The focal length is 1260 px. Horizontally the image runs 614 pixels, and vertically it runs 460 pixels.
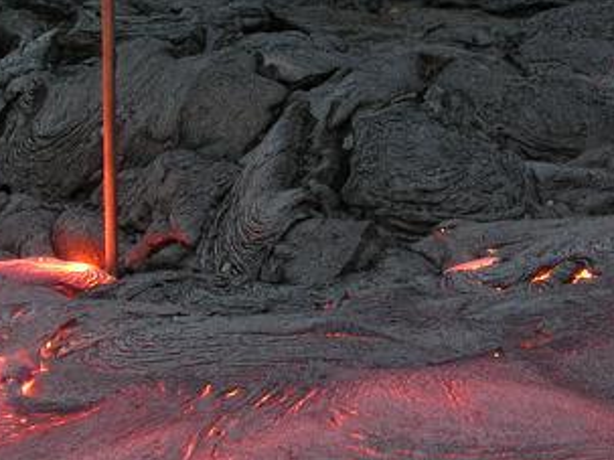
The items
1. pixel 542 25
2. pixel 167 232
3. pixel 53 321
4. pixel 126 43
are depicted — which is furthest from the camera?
pixel 542 25

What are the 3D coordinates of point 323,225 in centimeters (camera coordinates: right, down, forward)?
(9, -2, 700)

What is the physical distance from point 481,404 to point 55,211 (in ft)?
15.4

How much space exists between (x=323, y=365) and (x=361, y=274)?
1983 millimetres

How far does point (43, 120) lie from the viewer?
8807 mm

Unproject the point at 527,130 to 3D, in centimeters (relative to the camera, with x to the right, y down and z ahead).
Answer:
(144, -65, 818)

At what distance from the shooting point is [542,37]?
11340 millimetres

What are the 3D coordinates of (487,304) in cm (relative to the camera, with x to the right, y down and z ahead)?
(76, 31, 529)

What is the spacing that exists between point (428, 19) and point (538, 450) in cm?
1015

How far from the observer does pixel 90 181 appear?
28.0ft

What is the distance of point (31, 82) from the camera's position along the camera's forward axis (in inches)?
359

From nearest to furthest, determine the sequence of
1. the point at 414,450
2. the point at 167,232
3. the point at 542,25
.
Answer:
the point at 414,450 < the point at 167,232 < the point at 542,25

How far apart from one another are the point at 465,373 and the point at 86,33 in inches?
219

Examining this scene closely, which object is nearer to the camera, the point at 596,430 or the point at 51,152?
the point at 596,430

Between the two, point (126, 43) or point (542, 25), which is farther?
point (542, 25)

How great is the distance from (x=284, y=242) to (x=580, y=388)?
105 inches

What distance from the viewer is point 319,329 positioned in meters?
5.12

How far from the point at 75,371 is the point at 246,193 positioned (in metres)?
2.67

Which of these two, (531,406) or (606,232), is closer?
(531,406)

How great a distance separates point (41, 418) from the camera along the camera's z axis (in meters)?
4.76

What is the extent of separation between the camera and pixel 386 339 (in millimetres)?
4980

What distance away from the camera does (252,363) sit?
480 centimetres

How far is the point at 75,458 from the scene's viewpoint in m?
4.37
